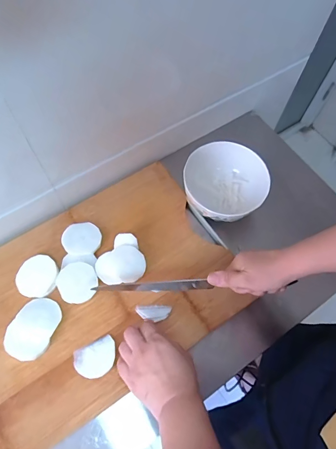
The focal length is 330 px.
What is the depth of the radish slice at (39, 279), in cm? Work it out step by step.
Edges: (36, 255), (36, 298)
True size: about 7.1 cm
Size in the image = 298 - 255 = 43 px
Depth = focal length * true size / size in the image = 330 * 7.1 / 43 = 54.5 cm
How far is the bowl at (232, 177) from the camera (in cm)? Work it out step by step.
Edges: (183, 181), (270, 181)
True size: about 16.4 cm
Size in the image = 270 - 183 = 87 px
Depth = focal length * true size / size in the image = 330 * 16.4 / 87 = 62.2 cm
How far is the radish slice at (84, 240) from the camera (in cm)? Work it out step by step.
Edges: (61, 238), (102, 238)
True size: about 7.1 cm
Size in the image = 102 - 61 = 41 px
Depth = focal length * true size / size in the image = 330 * 7.1 / 41 = 57.1 cm
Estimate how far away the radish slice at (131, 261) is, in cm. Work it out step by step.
Edges: (128, 245), (128, 283)
True size: about 6.3 cm
Size in the image = 283 - 245 = 38 px
Depth = focal length * true size / size in the image = 330 * 6.3 / 38 = 54.7 cm
